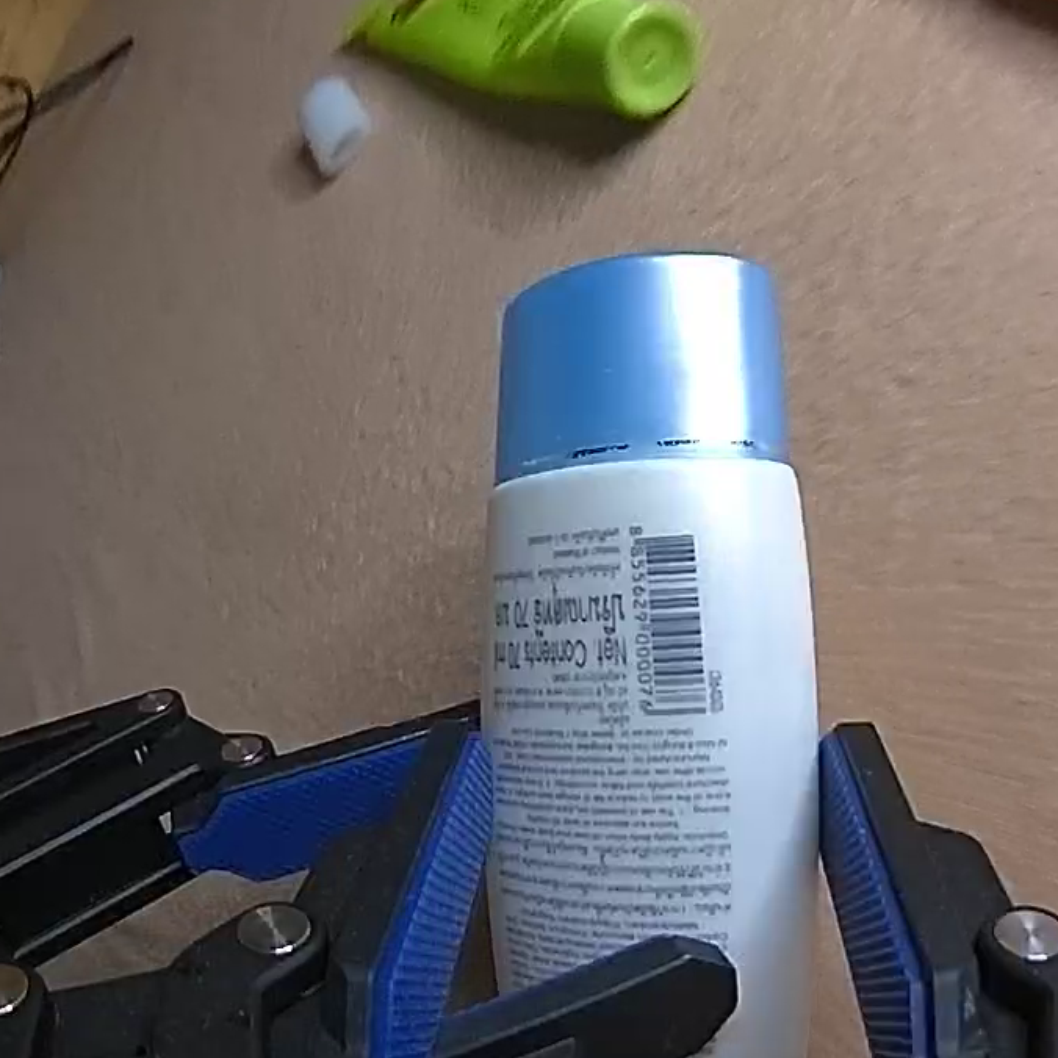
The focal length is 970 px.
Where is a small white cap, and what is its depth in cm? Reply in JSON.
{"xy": [334, 116], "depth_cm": 27.1}
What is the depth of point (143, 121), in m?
0.38
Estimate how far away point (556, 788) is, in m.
0.11
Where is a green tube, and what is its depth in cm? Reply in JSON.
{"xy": [507, 24], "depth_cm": 23.6}
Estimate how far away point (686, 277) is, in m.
0.12
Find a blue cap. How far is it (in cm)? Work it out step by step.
Position in the image: (629, 356)
Edge pixels: (500, 374), (780, 351)
Span in the image = √((780 - 500)² + (374 - 351)²) = 281 px
Real span ≈ 3.7 cm
Distance = focal length × real span / span in the image = 970 × 3.7 / 281 = 12.8 cm
